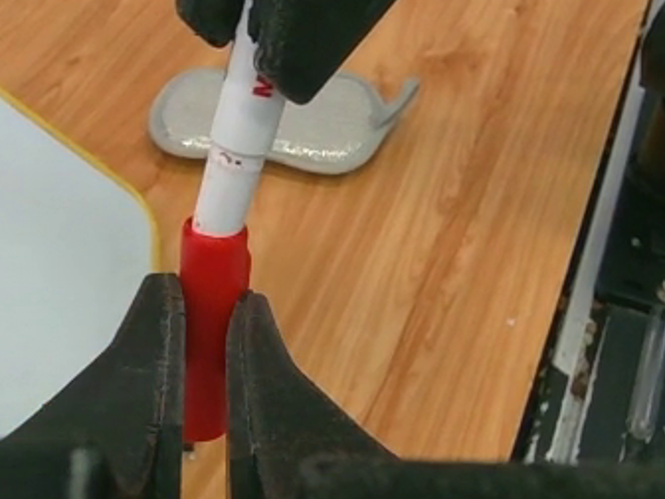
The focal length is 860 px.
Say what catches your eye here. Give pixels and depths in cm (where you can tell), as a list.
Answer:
- grey foot plate (278,123)
- red cap (210,280): 13.6 cm

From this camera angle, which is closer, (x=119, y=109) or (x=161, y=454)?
(x=161, y=454)

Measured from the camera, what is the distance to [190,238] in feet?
0.448

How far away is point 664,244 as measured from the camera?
498mm

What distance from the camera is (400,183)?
0.536 metres

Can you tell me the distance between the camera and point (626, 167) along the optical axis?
1.770 ft

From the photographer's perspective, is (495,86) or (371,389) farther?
(495,86)

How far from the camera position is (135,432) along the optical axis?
0.081m

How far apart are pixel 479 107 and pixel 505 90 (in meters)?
0.026

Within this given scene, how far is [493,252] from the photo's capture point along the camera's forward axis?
0.504 meters

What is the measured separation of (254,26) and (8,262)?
28.0cm

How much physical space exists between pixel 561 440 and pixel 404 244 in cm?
13.7

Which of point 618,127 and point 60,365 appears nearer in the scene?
point 60,365

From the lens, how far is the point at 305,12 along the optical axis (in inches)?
4.31

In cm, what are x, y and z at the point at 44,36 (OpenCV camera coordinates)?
(-22.3, -16.5, 63.0)

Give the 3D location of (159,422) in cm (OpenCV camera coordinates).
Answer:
(-1.8, 1.7, 8.5)

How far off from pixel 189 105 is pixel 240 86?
44.5 cm

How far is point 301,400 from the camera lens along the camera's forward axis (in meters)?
0.094
